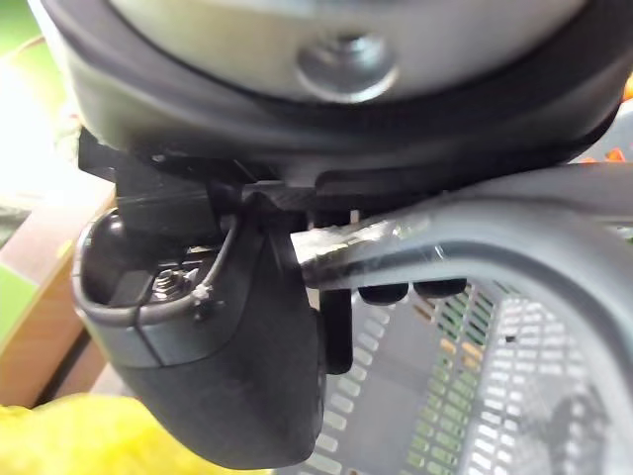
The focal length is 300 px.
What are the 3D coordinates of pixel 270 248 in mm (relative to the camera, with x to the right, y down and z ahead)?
(-12, 2, 69)

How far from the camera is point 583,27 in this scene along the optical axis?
45 mm

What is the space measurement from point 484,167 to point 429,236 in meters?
0.018

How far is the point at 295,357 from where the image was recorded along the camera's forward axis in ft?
0.249

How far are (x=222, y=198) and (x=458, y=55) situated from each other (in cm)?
5.0

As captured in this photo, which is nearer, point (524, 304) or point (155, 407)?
point (155, 407)

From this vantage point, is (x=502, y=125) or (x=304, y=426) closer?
(x=502, y=125)

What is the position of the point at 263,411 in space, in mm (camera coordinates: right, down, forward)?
(-14, 39, 69)

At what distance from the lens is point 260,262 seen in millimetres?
66

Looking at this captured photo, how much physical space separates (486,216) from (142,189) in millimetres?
70

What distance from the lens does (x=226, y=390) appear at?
0.062 meters

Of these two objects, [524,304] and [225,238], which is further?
[524,304]

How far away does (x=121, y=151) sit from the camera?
6.1 centimetres

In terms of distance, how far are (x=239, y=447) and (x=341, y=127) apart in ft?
0.256

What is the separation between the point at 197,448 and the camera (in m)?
0.073

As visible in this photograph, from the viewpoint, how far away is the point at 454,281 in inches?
4.30

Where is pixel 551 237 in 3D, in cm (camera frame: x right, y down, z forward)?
(4.1, -0.1, 5.3)

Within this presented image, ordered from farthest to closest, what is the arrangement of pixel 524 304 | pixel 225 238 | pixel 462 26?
pixel 524 304, pixel 225 238, pixel 462 26

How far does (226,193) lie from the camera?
2.50 inches

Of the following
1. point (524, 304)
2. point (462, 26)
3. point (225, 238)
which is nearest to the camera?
point (462, 26)

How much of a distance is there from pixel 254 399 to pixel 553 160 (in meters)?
0.081

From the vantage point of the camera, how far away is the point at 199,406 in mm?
64
